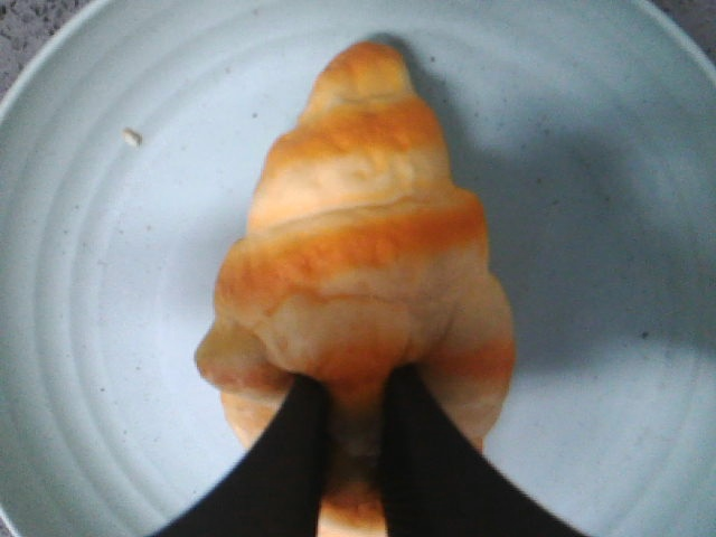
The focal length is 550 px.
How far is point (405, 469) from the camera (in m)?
0.081
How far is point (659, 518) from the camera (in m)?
0.146
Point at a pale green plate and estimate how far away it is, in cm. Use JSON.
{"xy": [90, 280], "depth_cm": 15.2}
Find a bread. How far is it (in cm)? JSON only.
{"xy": [358, 256], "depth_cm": 11.0}
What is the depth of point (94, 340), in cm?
15.6
